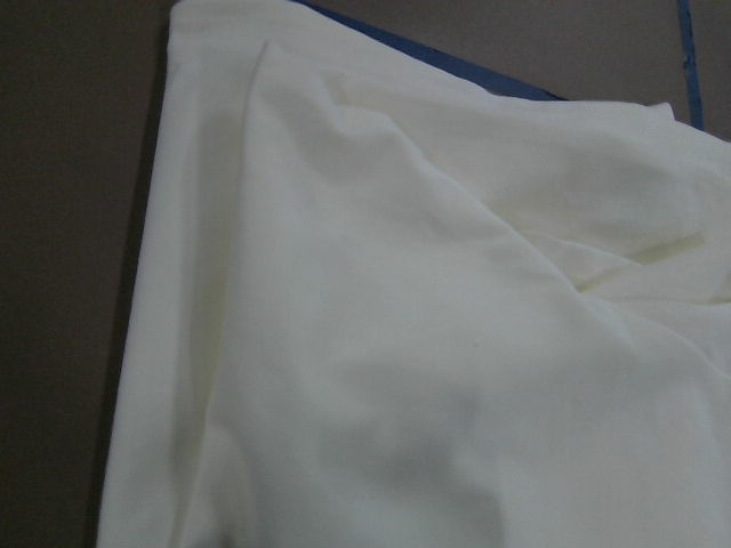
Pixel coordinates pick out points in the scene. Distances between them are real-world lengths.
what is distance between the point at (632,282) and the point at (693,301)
1.4 inches

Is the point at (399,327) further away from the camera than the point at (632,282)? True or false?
False

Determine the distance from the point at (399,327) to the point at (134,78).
4.6 inches

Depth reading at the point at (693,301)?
9.3 inches

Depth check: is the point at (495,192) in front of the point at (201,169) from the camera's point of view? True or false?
False

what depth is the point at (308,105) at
7.1 inches

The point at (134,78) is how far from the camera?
6.7 inches

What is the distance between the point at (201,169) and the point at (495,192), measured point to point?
4.3 inches

